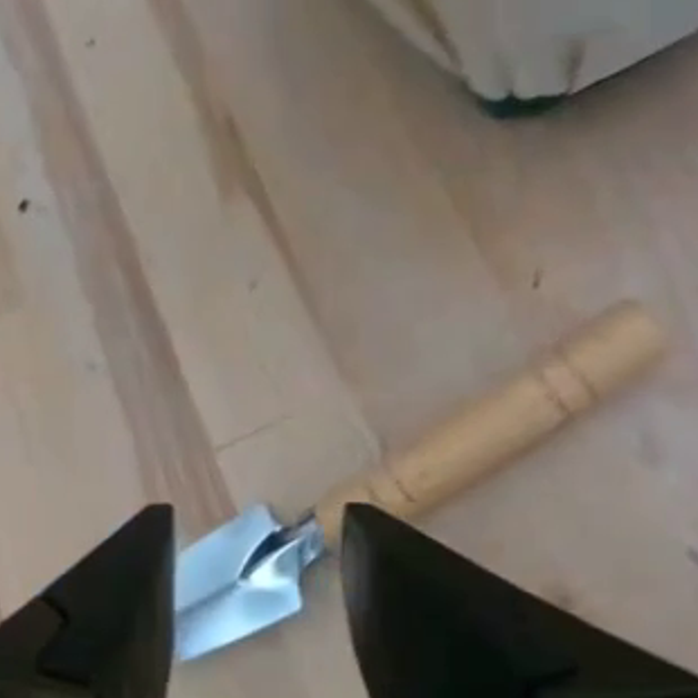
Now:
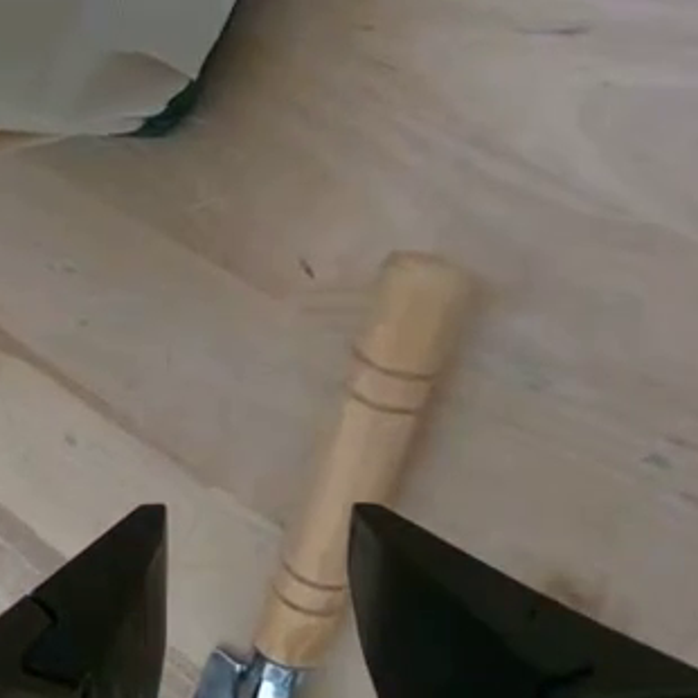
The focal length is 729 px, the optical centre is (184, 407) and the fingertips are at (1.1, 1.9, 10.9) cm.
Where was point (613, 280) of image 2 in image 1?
out of view
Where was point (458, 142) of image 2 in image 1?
out of view
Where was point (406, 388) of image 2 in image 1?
[579, 393]
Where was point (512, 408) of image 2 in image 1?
[614, 462]
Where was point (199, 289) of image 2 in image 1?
[441, 243]
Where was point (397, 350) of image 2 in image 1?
[594, 362]
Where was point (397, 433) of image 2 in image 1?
[542, 422]
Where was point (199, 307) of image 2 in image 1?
[432, 256]
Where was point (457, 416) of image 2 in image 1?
[575, 445]
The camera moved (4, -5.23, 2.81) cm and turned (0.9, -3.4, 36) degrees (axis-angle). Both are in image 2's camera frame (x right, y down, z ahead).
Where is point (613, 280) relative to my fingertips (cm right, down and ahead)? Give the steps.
Same point in image 1: out of view, so can't triangulate
Estimated depth: about 13.2 cm
Right of the camera = (x - centre x) * depth / focal length = (613 - 184) * 13.2 / 729 = 7.8 cm
Down from the camera = (y - centre y) * depth / focal length = (280 - 407) * 13.2 / 729 = -2.3 cm
From the fingertips = (right, down, depth) - fingertips = (7.8, -2.3, 13.2) - (1.1, 1.9, 10.9) = (6.7, -4.2, 2.3) cm
Between the fingers? no
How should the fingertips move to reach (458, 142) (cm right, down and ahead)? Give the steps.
Same point in image 1: out of view, so can't triangulate
Estimated depth: about 14.1 cm
Right of the camera = (x - centre x) * depth / focal length = (458 - 184) * 14.1 / 729 = 5.3 cm
Down from the camera = (y - centre y) * depth / focal length = (142 - 407) * 14.1 / 729 = -5.1 cm
From the fingertips = (right, down, depth) - fingertips = (5.3, -5.1, 14.1) - (1.1, 1.9, 10.9) = (4.2, -7.0, 3.2) cm
Between the fingers? no
